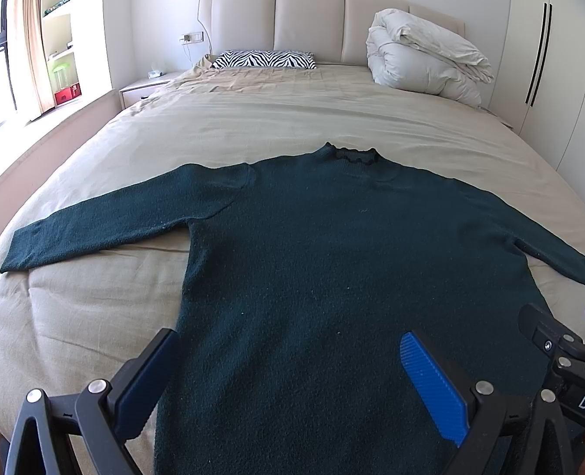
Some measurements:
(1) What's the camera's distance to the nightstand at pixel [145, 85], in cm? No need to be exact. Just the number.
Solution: 151
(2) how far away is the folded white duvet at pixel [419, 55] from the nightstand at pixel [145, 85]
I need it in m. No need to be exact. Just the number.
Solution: 1.79
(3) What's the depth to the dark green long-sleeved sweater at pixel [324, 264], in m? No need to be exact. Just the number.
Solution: 0.29
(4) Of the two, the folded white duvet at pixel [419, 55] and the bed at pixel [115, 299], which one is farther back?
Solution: folded white duvet
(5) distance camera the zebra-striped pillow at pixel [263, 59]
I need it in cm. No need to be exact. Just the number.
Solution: 134
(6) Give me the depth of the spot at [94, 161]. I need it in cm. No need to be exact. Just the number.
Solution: 47
